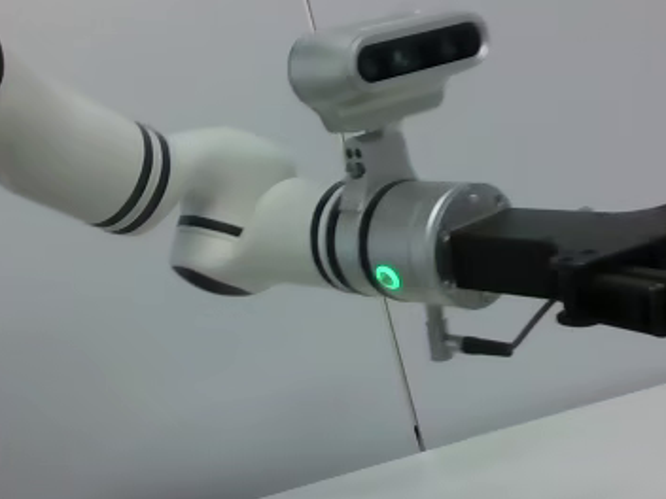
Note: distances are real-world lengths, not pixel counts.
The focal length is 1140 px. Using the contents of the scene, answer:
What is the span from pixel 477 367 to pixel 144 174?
378 millimetres

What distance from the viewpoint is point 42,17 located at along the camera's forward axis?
2.717 ft

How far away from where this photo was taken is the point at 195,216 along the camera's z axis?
643mm

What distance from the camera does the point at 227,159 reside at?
0.64 metres

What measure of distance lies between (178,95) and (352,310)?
0.21 meters

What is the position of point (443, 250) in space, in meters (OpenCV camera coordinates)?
(0.051, 0.000, 0.526)

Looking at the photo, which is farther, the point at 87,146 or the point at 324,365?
the point at 324,365

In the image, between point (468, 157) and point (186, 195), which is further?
point (468, 157)

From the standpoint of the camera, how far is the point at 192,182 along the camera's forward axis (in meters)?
0.63

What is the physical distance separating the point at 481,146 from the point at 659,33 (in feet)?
0.52

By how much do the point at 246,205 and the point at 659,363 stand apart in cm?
41.8

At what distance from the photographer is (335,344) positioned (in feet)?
2.86

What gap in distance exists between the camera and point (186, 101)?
84.3 centimetres

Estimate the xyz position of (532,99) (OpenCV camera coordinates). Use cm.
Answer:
(15.1, -11.3, 87.1)

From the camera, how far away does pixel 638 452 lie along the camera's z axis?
2.469ft

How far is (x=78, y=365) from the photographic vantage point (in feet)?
2.80

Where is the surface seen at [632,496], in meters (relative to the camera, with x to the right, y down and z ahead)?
(0.180, 0.148, 0.685)

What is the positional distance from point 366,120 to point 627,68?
391 mm

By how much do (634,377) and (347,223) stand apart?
0.41m

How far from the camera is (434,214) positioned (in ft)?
1.73
